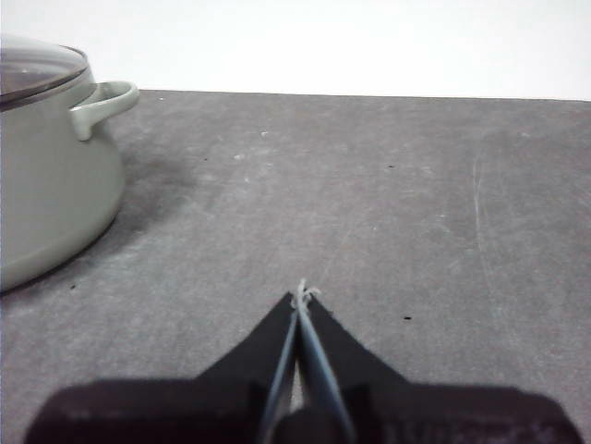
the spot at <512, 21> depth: 63 centimeters.
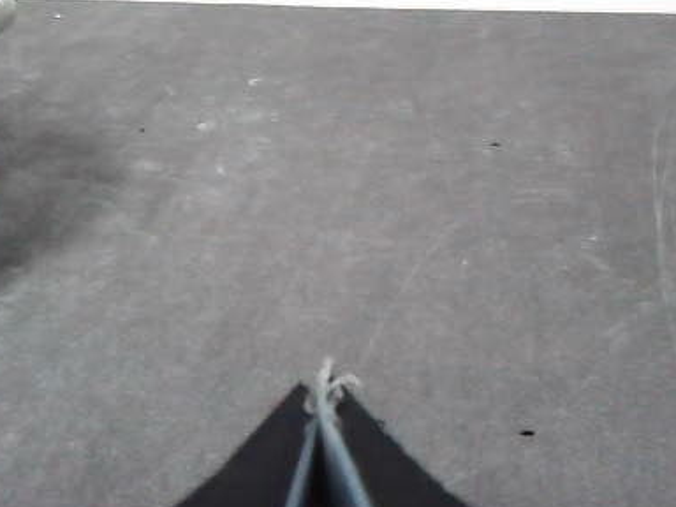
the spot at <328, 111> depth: 53 centimeters.
